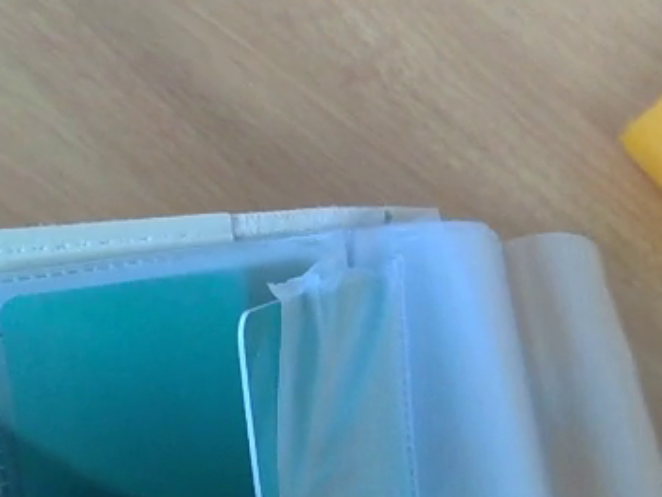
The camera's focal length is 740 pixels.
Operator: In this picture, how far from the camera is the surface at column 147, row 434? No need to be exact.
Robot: approx. 10 cm
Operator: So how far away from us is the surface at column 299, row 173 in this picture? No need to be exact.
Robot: approx. 28 cm
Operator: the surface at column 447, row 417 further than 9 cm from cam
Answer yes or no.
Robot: yes
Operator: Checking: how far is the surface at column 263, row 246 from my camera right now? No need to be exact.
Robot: approx. 11 cm
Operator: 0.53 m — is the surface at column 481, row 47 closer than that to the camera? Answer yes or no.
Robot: yes
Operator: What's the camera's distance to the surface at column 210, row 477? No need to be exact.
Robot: approx. 10 cm
